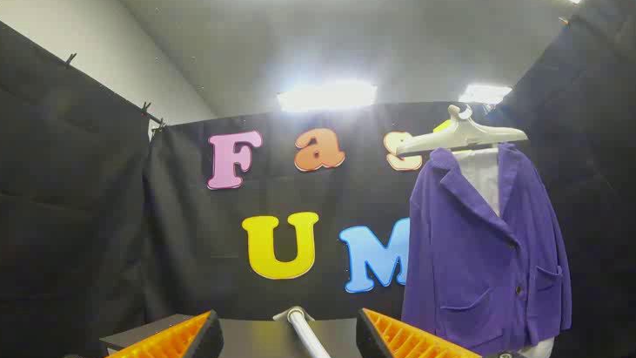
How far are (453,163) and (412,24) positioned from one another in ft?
7.21

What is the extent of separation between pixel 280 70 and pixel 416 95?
67.40 inches

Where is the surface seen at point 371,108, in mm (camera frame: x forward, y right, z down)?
(1435, 286, -422)

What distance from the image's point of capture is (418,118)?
139.1 cm

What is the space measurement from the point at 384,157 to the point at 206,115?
2.28 m

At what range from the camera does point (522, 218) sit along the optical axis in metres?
0.54

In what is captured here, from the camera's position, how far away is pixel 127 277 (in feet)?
2.89

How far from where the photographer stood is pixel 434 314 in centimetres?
49.4

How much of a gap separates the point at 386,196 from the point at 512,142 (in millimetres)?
624

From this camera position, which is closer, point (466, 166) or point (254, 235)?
point (466, 166)

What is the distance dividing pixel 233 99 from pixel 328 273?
2.58 m

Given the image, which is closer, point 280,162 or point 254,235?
point 254,235

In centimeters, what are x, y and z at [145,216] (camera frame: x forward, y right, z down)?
(108.5, -75.6, 18.3)

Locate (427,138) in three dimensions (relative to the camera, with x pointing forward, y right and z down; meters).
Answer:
(0.699, 0.286, -0.120)

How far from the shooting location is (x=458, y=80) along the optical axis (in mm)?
2979

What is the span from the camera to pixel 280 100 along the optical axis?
3.08 metres

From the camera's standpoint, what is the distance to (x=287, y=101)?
9.959 feet

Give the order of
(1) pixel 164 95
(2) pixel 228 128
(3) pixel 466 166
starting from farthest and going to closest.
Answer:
(1) pixel 164 95 > (2) pixel 228 128 > (3) pixel 466 166

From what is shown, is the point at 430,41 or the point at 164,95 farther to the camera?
the point at 430,41

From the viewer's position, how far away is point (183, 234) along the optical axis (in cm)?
107.5

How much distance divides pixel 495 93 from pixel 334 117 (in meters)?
2.88

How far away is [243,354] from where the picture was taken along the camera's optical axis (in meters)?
0.40

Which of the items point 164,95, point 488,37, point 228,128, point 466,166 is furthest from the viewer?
point 488,37
